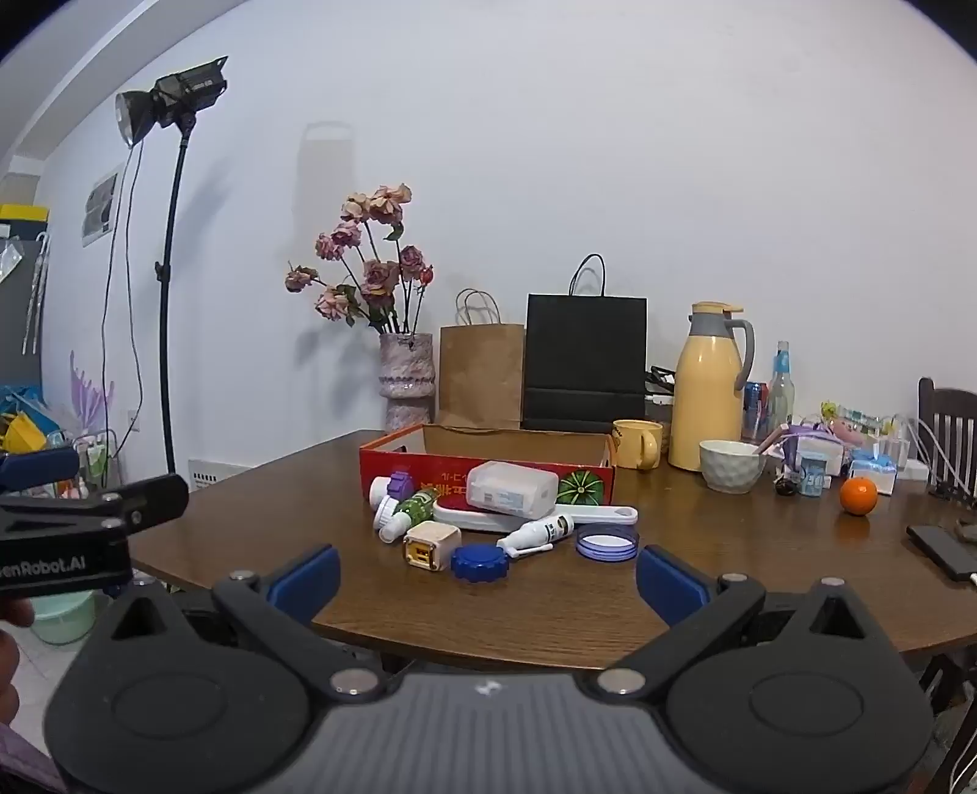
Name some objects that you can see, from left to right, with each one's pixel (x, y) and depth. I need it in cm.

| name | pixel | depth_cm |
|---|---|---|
| green white bottle | [418, 508] | 50.5 |
| red cardboard box | [442, 458] | 55.6 |
| blue plastic lid | [479, 562] | 39.8 |
| clear plastic box | [528, 493] | 46.0 |
| white tube | [532, 534] | 45.0 |
| black paper bag | [584, 367] | 91.6 |
| blue plastic lid | [597, 542] | 46.1 |
| yellow mug | [638, 443] | 78.2 |
| yellow thermos jug | [711, 377] | 73.5 |
| white bowl | [728, 466] | 62.7 |
| green white bottle | [781, 396] | 87.6 |
| orange fruit | [858, 496] | 50.2 |

